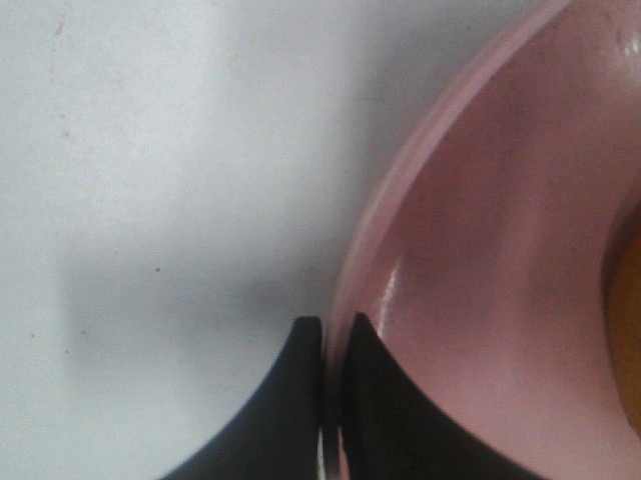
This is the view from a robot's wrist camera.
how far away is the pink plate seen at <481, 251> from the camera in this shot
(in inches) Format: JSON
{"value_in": 4.9}

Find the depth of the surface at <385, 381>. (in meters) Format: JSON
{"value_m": 0.088}

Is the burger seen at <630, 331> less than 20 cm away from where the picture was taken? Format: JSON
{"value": true}

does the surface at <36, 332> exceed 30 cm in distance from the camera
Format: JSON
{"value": false}

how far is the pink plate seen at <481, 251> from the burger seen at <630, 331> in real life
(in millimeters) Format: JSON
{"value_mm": 43}

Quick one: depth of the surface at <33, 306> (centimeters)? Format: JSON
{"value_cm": 12.0}

